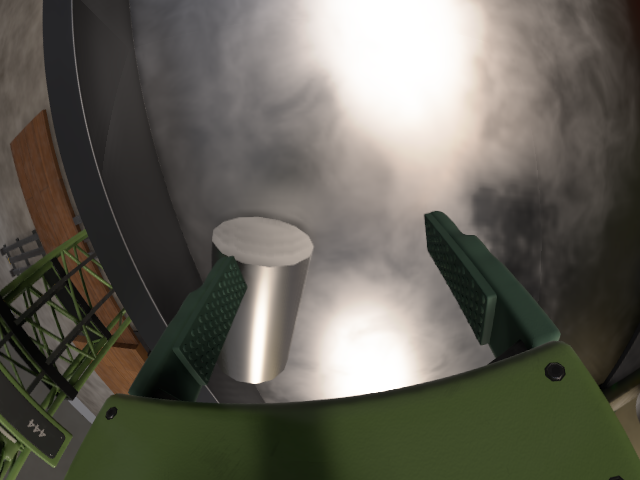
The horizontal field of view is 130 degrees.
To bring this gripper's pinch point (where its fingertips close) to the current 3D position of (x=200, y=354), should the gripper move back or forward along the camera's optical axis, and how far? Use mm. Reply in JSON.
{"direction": "back", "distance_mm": 49}

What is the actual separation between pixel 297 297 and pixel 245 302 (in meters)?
0.037

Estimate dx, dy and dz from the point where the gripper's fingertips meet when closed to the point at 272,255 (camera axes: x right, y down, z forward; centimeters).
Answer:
(-3.4, 0.3, 2.5)

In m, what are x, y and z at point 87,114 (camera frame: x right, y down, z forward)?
(-0.147, -0.079, 0.123)

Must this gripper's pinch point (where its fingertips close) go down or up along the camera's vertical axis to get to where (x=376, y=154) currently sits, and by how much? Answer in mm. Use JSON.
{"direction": "up", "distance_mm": 68}

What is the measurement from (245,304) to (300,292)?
1.55 inches

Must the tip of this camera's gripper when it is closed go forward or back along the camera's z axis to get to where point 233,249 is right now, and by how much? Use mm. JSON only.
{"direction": "forward", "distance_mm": 21}

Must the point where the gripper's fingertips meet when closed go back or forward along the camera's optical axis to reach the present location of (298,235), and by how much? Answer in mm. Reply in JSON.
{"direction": "forward", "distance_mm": 57}

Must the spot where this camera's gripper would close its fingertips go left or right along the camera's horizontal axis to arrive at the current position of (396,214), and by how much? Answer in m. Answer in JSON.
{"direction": "right", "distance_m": 0.054}

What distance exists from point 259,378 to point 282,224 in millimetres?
128

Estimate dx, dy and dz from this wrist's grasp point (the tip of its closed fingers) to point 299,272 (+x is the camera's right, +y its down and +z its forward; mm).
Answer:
(-18, 14, 31)

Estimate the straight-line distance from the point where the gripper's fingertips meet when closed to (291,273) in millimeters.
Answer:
35

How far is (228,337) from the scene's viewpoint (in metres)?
0.189

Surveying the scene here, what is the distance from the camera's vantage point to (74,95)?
114 millimetres

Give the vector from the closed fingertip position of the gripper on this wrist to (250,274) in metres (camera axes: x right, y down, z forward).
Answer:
(-0.046, 0.013, 0.015)

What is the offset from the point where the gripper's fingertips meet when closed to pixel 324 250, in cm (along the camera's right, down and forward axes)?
(-0.1, 0.2, 8.3)

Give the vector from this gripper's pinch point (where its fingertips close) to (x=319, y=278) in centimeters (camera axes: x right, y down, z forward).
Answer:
(-0.6, 2.6, 9.5)

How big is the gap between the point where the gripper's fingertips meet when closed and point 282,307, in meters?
0.059

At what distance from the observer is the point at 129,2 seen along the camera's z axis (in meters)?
0.139

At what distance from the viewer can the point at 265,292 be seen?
6.58 inches
